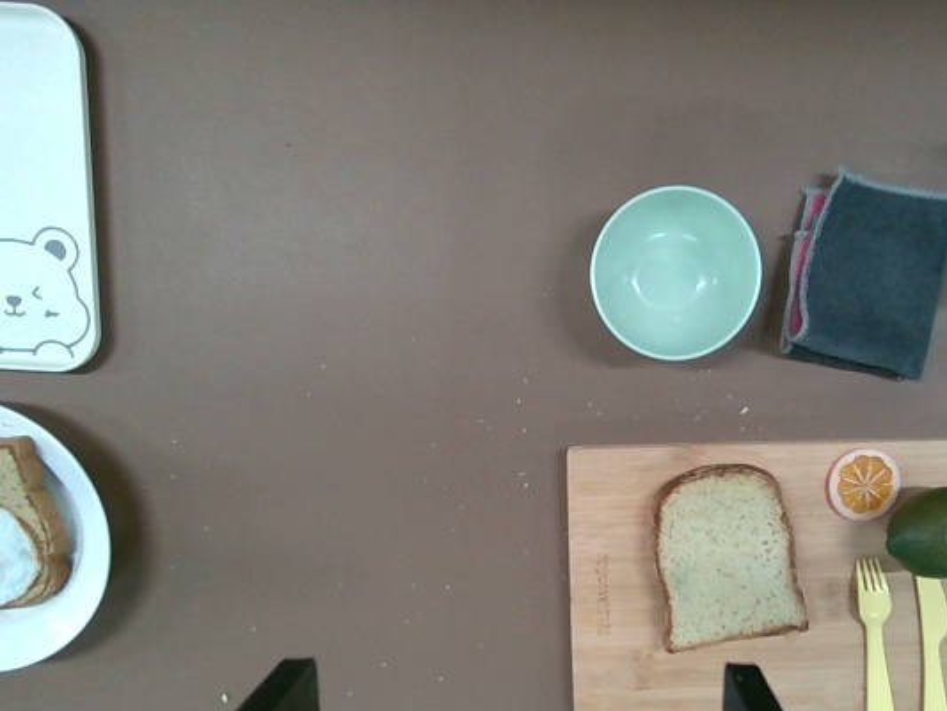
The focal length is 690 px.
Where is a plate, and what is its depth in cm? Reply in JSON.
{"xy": [32, 631], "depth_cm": 56.3}
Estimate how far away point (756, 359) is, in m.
0.543
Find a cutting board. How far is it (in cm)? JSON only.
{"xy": [629, 683], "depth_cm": 56.8}
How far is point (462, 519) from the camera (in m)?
0.564
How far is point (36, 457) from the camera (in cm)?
53.3
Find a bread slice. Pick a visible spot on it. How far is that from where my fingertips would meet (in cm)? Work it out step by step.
Where the fingertips would meet: at (527, 679), depth ≈ 16.4 cm
Bread slice: at (720, 532), depth ≈ 54.8 cm
Forward = object depth - fingertip depth = 54.8 - 16.4 = 38.4 cm
Right of the fingertips ≈ 12.8 cm
Down from the fingertips ≈ 2.2 cm
Total distance = √(forward² + right² + down²) = √(38.4² + 12.8² + 2.2²) = 40.5 cm
